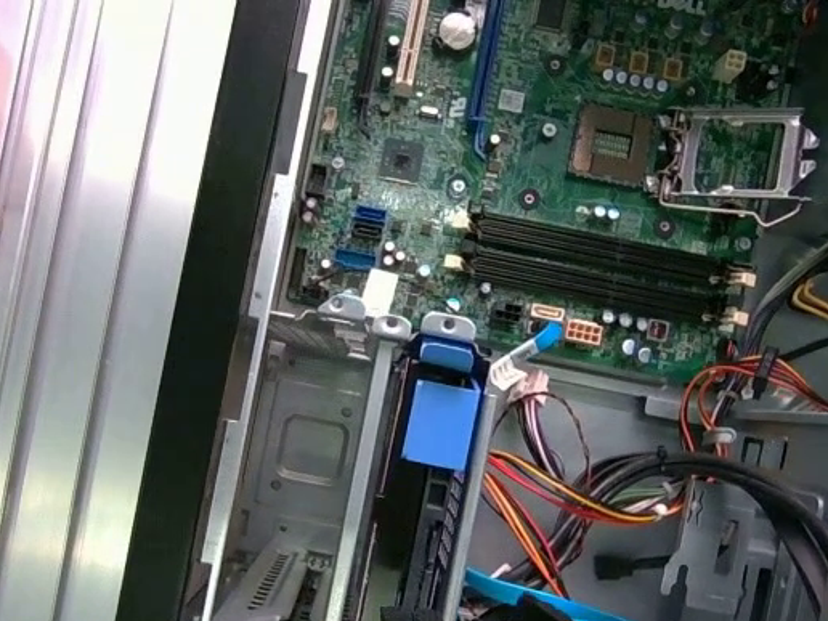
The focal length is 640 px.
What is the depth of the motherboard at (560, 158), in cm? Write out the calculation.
Actual span ≈ 23.2 cm
Edges: (322, 112), (764, 198)
Span in pixels = √((764 - 322)² + (198 - 112)²) = 450 px
Depth = focal length · actual span / span in pixels = 640 · 23.2 / 450 = 33.0 cm
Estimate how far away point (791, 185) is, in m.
0.314
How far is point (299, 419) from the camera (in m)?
0.356
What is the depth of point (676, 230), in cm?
34.0
